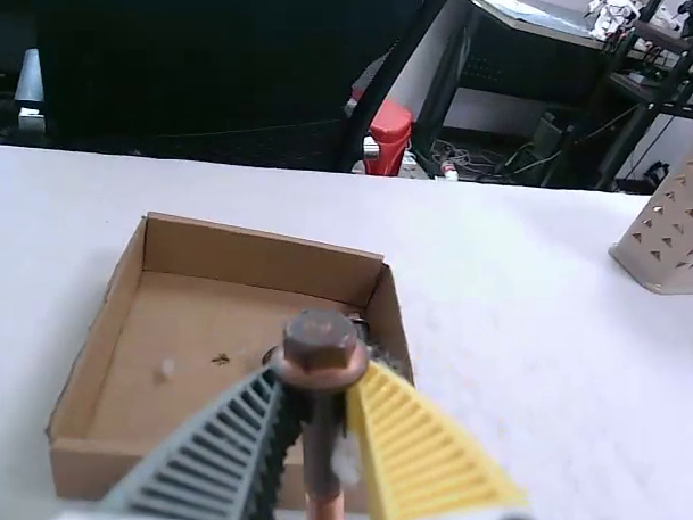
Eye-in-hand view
Q: The cardboard box at x=250, y=258 is how far from the camera? Reply in plain English.
A: The cardboard box at x=250, y=258 sits about 35.0 cm away.
Q: From where this photo was taken, how far away is the copper bolt at x=319, y=368? Reply in plain English.
A: About 11.2 cm.
Q: Of the two, the spot at x=300, y=27 and the spot at x=142, y=484, which is closest to the camera? Reply in plain English.
A: Closer: the spot at x=142, y=484
Q: Tell me how far into the scene the spot at x=386, y=256 sits, measured from the camera. Reply in plain English.
A: Depth: 42.7 cm.
Q: Tell me which of the spot at x=386, y=332 and the spot at x=337, y=395 sits nearer to the lens. Reply in plain English.
A: the spot at x=337, y=395
Q: Estimate the distance between the camera and the spot at x=476, y=158. Reply in plain English.
A: Close to 223.1 cm.
Q: For this image, determine the depth of the spot at x=415, y=477. Reply in plain English.
A: 8.9 cm from the camera.
